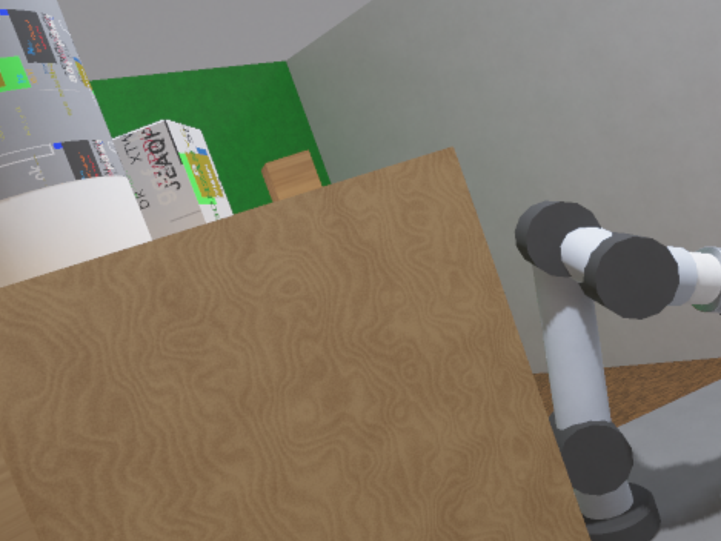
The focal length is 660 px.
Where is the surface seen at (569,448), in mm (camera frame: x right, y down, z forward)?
(245, 209, 764)

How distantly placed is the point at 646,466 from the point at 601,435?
237 mm

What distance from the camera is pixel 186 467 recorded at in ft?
0.898

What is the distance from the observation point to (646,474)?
914mm

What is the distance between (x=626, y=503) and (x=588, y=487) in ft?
0.206

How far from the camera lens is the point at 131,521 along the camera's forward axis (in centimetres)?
26.1

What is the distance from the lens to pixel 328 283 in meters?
0.318

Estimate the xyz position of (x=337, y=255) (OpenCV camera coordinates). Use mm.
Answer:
(-11, -7, 322)

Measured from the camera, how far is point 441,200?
1.185 feet

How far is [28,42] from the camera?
0.310 meters

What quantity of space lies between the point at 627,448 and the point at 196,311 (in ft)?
2.092

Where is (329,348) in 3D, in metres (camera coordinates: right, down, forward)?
(-0.014, 0.037, 0.314)

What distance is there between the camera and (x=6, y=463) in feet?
0.795

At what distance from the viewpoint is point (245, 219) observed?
0.300m

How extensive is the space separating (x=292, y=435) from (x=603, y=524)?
618 mm

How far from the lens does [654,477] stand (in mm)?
899

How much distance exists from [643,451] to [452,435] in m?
0.764
